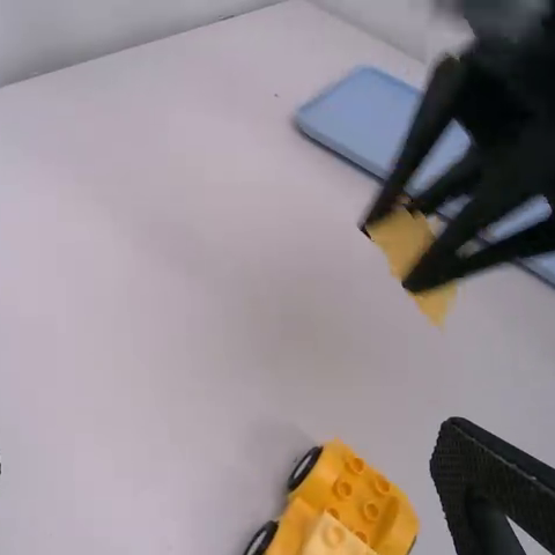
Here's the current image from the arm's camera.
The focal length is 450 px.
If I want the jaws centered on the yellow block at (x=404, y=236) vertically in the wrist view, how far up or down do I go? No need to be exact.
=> up: 4 mm
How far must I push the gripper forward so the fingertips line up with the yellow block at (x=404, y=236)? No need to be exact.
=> about 115 mm
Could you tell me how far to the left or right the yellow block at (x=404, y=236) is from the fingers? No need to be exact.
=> right: 82 mm
